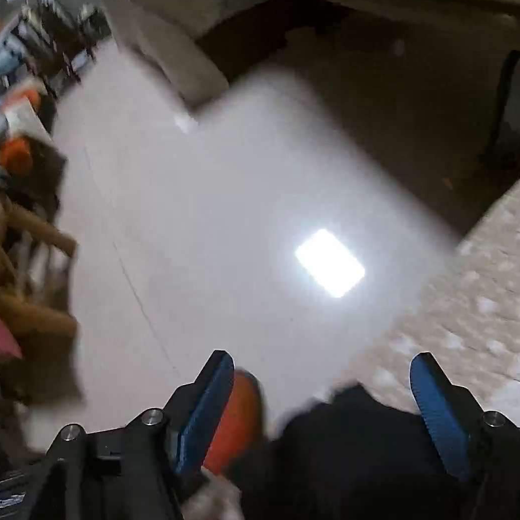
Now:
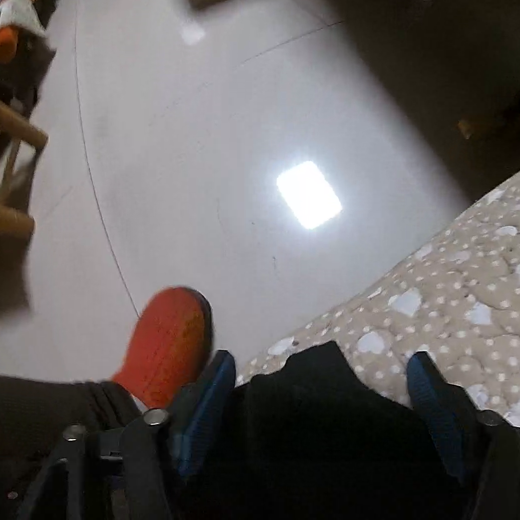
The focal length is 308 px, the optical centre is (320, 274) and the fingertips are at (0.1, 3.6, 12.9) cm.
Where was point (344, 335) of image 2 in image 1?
[362, 374]
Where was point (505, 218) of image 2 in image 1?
[470, 265]
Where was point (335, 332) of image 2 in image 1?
[356, 374]
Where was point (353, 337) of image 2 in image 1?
[369, 375]
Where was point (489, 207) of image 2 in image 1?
[460, 259]
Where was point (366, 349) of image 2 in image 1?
[378, 381]
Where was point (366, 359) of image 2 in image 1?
[379, 387]
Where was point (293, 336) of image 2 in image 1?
[328, 384]
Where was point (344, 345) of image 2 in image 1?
[363, 381]
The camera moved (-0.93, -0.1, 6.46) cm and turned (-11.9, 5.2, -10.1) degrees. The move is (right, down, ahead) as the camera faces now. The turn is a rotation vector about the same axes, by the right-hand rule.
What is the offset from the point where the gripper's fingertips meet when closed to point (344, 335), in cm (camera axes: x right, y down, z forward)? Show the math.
In image 1: (362, 374)
Lens distortion: too large to triangulate
Depth by eye ≈ 14.7 cm
Right of the camera = (x − centre x) × depth / focal length = (344 − 320) × 14.7 / 308 = 1.1 cm
Down from the camera = (y − centre y) × depth / focal length = (335 − 274) × 14.7 / 308 = 2.9 cm
From the fingertips = (right, down, depth) − fingertips = (1.1, 2.9, 14.7) − (0.1, 3.6, 12.9) = (1.0, -0.7, 1.8) cm
Between the fingers? no
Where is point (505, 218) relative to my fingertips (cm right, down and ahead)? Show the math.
In image 1: (470, 265)
Lens distortion: too large to triangulate
Depth by eye ≈ 14.6 cm
Right of the camera ≈ 10.2 cm
Down from the camera ≈ -3.1 cm
From the fingertips = (right, down, depth) − fingertips = (10.2, -3.1, 14.6) − (0.1, 3.6, 12.9) = (10.1, -6.7, 1.7) cm
Between the fingers? no
